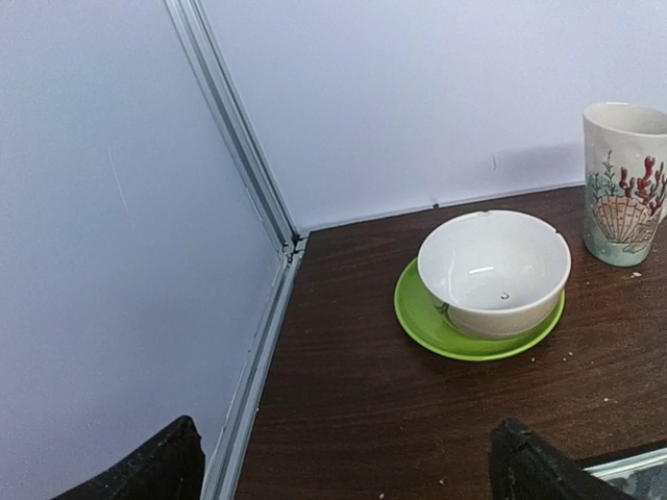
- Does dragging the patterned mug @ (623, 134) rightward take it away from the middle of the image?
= yes
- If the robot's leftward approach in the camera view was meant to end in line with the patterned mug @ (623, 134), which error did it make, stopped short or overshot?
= overshot
